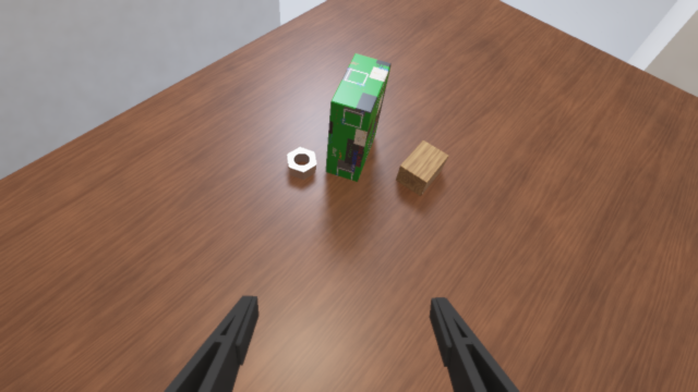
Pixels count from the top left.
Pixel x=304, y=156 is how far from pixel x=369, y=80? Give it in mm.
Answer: 101 mm.
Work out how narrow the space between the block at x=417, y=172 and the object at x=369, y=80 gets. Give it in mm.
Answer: 34 mm.
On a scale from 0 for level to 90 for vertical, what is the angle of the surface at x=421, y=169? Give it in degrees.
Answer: 0°.
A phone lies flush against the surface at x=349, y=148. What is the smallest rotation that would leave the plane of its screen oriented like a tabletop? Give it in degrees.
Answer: 90°.
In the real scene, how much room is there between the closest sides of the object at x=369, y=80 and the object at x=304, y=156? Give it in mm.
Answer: 9 mm.
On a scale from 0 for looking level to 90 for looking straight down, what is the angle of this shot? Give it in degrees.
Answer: 56°.
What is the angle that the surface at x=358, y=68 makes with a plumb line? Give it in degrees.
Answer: 90°.
